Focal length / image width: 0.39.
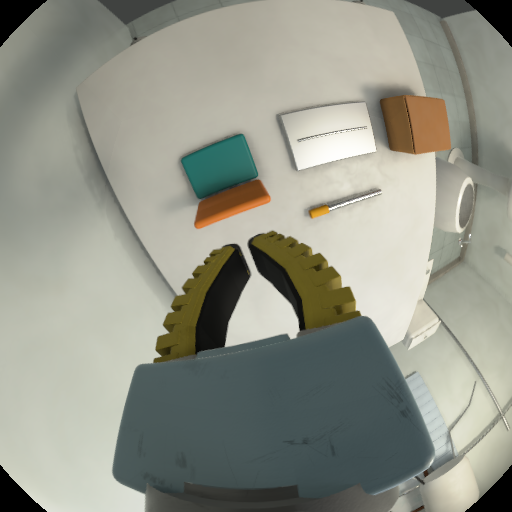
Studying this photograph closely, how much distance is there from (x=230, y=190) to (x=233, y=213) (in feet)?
0.280

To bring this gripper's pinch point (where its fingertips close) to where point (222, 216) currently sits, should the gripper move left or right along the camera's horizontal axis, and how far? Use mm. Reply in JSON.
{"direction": "left", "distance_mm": 51}

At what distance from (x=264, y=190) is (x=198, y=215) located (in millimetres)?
125

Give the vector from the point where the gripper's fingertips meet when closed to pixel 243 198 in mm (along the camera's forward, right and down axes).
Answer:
(191, -17, -100)

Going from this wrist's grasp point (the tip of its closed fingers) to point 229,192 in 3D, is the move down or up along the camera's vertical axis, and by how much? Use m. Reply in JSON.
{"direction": "up", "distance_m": 0.126}

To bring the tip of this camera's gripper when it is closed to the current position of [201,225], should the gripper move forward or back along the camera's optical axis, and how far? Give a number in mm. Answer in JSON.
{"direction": "forward", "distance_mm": 186}

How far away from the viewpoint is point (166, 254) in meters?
0.473

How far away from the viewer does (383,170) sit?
1.342 feet

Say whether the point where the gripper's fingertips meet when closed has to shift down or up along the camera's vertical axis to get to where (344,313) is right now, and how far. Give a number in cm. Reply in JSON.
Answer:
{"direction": "down", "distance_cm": 1.8}

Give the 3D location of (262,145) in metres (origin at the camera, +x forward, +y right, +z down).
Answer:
(0.369, 0.013, -0.229)

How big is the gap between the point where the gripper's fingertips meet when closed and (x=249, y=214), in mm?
319

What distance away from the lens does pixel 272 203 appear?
0.436m

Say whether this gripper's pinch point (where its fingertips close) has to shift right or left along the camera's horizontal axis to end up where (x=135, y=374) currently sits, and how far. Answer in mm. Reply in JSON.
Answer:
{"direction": "left", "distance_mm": 36}

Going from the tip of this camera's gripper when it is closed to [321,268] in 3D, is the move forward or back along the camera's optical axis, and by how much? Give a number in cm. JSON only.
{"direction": "back", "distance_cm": 5.2}

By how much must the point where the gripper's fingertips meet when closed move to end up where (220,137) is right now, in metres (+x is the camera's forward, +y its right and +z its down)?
(0.211, -0.068, -0.243)

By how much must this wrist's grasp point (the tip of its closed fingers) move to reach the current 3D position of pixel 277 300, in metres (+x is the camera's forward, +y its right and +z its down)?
(0.446, 0.069, 0.132)

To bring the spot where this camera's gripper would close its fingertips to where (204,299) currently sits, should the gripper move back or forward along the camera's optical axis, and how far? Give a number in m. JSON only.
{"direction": "back", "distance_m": 0.045}

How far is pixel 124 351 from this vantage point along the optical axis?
1.050 ft

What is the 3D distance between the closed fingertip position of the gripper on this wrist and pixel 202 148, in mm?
317

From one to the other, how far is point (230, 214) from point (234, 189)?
0.084m
